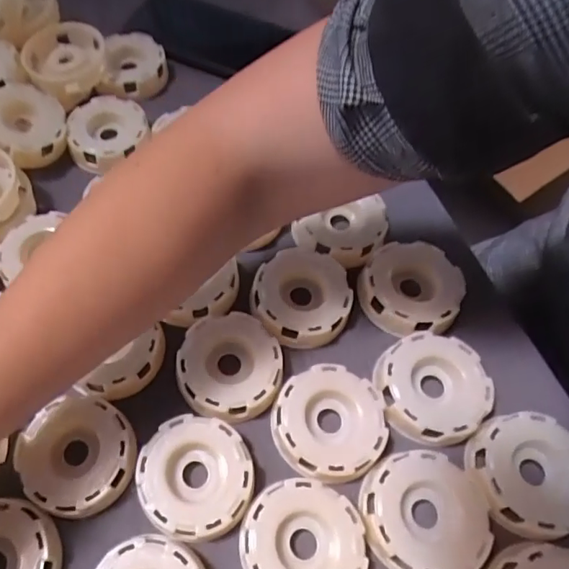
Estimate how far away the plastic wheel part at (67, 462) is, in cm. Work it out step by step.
Edge pixels: (71, 390), (71, 518)
Physical size ≈ 7.5 cm
Size in pixels = 518 - 390 = 128 px
Focal length ≈ 510 px
Depth = focal length * physical size / size in pixels = 510 * 7.5 / 128 = 29.9 cm
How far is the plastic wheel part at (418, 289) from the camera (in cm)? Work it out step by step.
Edge pixels: (356, 287), (465, 287)
Physical size ≈ 7.4 cm
Size in pixels = 465 - 356 = 109 px
Depth = focal length * physical size / size in pixels = 510 * 7.4 / 109 = 34.6 cm
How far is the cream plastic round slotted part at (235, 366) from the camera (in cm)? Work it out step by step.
Edge pixels: (232, 311), (232, 421)
Physical size ≈ 7.0 cm
Size in pixels = 421 - 311 = 110 px
Depth = focal length * physical size / size in pixels = 510 * 7.0 / 110 = 32.5 cm
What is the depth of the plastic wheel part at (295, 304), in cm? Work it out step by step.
Edge pixels: (250, 298), (354, 298)
Physical size ≈ 7.0 cm
Size in pixels = 354 - 250 = 104 px
Depth = focal length * physical size / size in pixels = 510 * 7.0 / 104 = 34.3 cm
